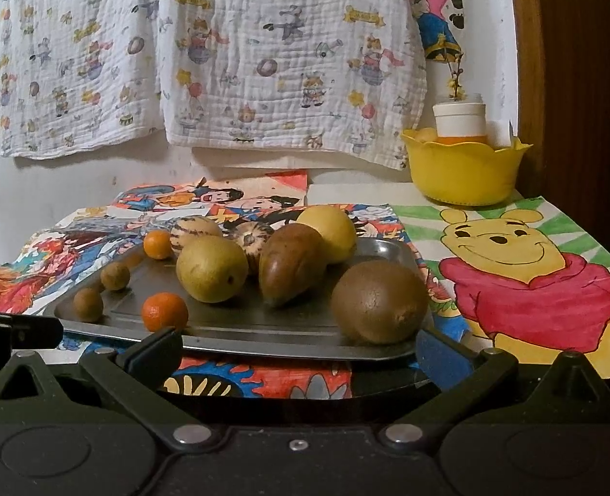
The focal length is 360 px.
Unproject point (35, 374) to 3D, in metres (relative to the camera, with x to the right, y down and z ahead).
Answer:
(-0.060, 0.029, 0.061)

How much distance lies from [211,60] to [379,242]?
44.8 centimetres

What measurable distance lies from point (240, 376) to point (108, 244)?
0.992ft

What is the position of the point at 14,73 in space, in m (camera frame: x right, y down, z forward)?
(-0.704, -0.421, 0.589)

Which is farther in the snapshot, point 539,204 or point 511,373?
point 539,204

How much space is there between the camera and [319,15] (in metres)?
0.535

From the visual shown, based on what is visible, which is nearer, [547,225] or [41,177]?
[547,225]

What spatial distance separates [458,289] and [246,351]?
0.190 meters

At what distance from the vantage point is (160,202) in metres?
0.612

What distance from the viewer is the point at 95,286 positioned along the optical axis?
0.308 m

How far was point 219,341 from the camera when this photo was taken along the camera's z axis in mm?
216

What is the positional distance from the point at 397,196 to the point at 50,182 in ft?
2.573

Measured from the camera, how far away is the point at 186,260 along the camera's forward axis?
0.891 ft

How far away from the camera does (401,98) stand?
57.0cm

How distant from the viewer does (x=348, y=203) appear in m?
0.532

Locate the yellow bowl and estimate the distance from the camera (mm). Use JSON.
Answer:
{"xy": [463, 172], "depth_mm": 458}

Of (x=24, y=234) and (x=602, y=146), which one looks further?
(x=24, y=234)

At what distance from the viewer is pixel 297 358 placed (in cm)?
20.0
